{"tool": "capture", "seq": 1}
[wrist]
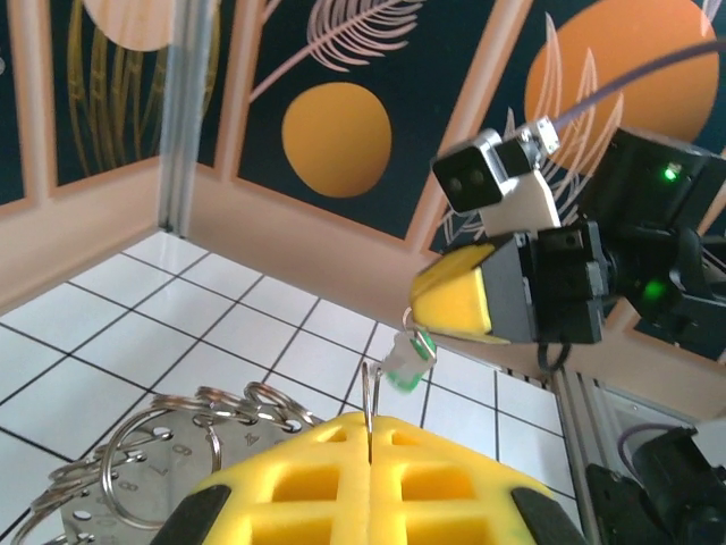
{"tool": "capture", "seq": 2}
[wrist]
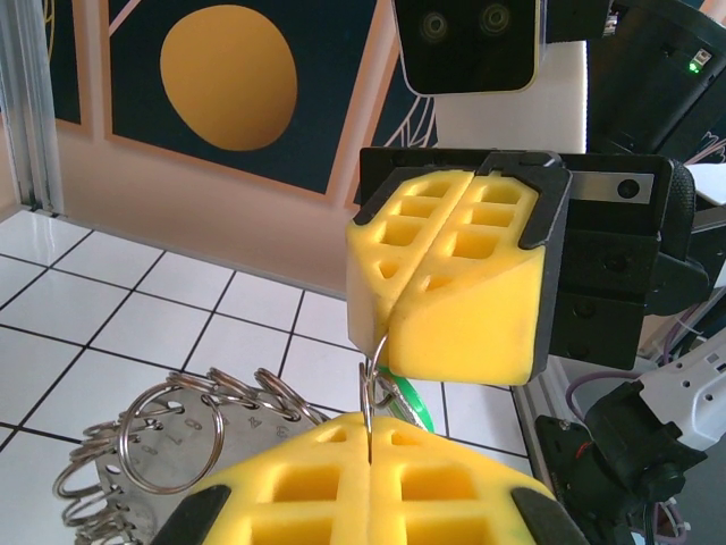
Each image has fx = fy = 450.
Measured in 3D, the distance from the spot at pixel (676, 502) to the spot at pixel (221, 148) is 72.5 centimetres.
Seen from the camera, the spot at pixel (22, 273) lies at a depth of 51.4 centimetres.
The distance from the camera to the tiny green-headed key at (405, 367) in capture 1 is 23.4 centimetres.
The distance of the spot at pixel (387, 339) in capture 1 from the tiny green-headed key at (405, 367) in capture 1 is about 46.2 centimetres.
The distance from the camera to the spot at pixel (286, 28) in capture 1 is 64.9 centimetres.
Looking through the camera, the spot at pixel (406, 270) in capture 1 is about 76.8 centimetres away.
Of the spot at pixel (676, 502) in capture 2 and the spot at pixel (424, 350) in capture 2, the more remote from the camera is the spot at pixel (676, 502) in capture 2.
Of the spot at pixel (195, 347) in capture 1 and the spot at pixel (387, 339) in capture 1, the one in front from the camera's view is the spot at pixel (195, 347) in capture 1.
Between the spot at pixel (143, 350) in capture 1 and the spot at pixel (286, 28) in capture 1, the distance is 48.8 centimetres.
